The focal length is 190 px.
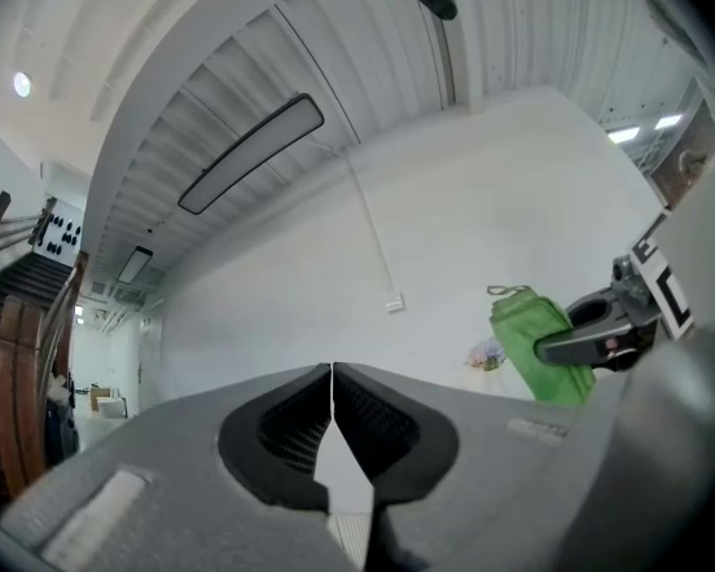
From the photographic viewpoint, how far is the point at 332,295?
112.5 cm

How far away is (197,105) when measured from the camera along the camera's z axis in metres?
0.681

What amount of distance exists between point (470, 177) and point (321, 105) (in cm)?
106.4

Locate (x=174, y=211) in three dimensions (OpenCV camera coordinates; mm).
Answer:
(-1821, -716, 1379)

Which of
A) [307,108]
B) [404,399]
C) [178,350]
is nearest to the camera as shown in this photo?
[404,399]

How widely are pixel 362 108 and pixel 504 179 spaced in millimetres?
1040

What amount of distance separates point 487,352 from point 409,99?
1.623 m

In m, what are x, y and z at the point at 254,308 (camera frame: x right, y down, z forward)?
(-0.755, 0.180, 1.332)

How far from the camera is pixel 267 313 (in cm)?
127.4

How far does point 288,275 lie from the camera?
1.282 metres

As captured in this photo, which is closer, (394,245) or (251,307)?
(394,245)

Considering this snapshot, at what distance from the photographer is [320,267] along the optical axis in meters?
1.196

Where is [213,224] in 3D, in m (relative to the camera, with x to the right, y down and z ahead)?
(-1.567, -0.653, 1.733)

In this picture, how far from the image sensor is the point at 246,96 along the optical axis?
772mm

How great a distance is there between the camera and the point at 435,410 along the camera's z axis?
0.195 feet

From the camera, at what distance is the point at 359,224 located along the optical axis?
3.814 feet

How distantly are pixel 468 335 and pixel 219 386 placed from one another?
5.864 feet

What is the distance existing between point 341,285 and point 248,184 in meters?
1.275

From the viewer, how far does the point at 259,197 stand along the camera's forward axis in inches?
62.99

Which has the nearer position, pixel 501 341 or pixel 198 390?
pixel 501 341

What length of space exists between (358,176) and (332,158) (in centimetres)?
37.4

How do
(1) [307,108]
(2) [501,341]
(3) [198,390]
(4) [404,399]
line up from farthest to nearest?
(3) [198,390] > (1) [307,108] > (2) [501,341] > (4) [404,399]

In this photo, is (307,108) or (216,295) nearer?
(307,108)
